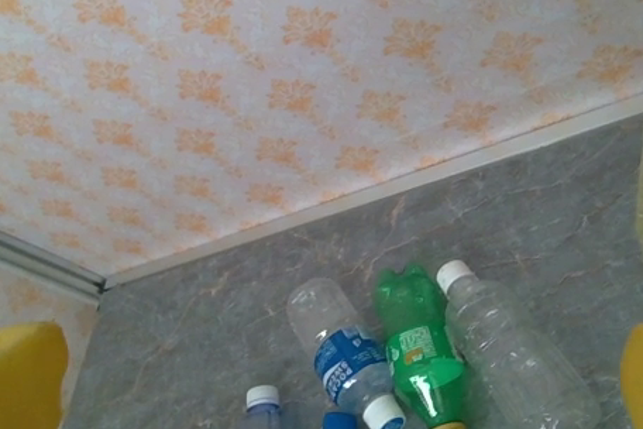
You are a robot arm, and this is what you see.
From the camera's own point of view, is the green bottle at pixel (x=427, y=371) toward its left or right? right
To slide the green bottle at pixel (x=427, y=371) to the nearest side edge of the photo, which way should it move, right or left? right
